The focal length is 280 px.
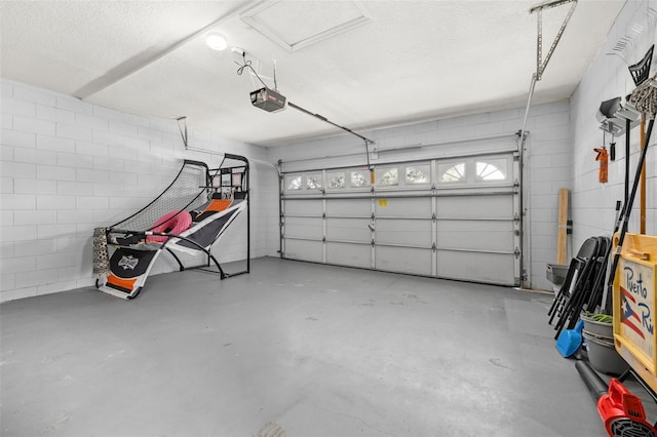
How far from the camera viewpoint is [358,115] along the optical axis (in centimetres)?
486

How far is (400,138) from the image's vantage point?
17.8 ft

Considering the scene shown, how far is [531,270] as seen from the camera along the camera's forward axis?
14.1 ft

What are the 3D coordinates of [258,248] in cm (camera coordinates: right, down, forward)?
(-179, 77, 718)

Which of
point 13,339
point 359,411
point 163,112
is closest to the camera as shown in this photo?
point 359,411

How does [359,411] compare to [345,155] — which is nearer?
[359,411]

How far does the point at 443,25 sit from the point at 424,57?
54 cm

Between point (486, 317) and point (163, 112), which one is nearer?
point (486, 317)

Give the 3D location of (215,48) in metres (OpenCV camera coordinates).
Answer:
(-1.09, -1.64, 2.73)

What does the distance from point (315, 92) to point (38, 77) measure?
348 cm

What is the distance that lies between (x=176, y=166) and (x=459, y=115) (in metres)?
5.23

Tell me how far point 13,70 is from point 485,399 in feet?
18.8

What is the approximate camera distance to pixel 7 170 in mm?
3639

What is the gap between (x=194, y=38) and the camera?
2631mm

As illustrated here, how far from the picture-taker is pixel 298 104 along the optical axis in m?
4.35

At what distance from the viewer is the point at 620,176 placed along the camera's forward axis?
7.46ft

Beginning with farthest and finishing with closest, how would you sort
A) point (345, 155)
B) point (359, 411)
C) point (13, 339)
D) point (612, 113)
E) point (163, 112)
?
point (345, 155) > point (163, 112) > point (13, 339) > point (612, 113) > point (359, 411)

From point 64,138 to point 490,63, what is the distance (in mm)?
5709

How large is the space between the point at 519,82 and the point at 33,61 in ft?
18.8

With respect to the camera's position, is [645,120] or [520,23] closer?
[645,120]

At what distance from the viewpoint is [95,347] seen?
239 cm

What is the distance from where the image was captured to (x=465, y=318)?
3.07 m

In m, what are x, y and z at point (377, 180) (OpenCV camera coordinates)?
(0.98, -0.77, 5.69)
